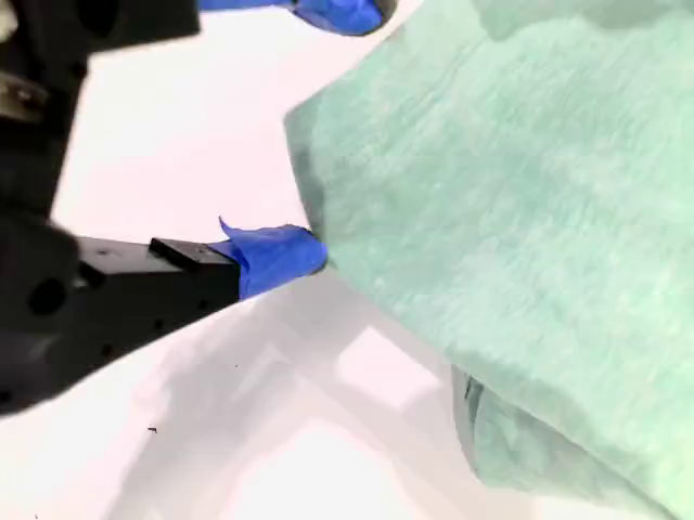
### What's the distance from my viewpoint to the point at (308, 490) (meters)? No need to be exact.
around 0.17 meters

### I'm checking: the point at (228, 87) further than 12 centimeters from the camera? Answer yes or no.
yes

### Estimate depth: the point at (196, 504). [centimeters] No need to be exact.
around 19 centimeters

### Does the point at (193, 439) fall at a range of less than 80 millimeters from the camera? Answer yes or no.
no

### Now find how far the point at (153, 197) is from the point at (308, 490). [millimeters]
around 180 millimeters

